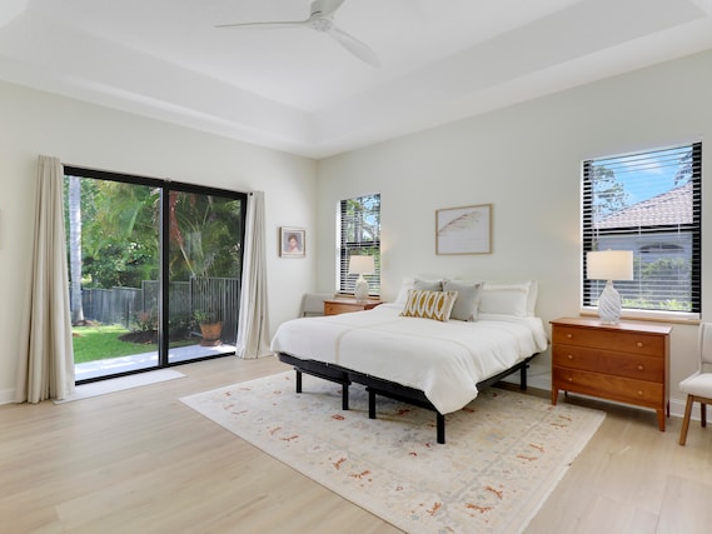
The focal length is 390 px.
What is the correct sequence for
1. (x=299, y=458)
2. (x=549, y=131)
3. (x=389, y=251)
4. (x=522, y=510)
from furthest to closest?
(x=389, y=251)
(x=549, y=131)
(x=299, y=458)
(x=522, y=510)

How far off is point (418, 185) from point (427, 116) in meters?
0.87

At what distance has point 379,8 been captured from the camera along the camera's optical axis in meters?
3.18

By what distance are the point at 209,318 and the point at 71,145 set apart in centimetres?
244

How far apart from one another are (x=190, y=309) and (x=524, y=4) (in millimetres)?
4662

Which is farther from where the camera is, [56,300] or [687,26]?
[56,300]

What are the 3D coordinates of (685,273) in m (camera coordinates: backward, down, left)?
(-3.35, 0.05, -2.77)

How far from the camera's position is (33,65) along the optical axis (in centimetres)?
326

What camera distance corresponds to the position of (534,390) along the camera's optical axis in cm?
393

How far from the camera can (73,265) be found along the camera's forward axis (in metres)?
4.00

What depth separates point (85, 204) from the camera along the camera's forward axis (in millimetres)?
4102

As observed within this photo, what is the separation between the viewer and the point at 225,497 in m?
2.13

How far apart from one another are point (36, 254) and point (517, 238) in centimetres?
470

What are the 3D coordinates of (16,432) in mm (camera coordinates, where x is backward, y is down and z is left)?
(-2915, 1229, 2524)

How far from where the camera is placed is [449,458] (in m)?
2.52

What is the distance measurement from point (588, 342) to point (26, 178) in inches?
205

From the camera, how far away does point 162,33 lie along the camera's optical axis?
3.45 metres

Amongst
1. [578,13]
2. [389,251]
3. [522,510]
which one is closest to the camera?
[522,510]

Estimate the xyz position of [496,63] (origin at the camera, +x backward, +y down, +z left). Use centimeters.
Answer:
(-366, -189, -129)

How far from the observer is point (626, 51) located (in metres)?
3.16

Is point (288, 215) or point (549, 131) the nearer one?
point (549, 131)

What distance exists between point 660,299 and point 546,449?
1869mm

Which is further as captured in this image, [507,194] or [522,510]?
[507,194]
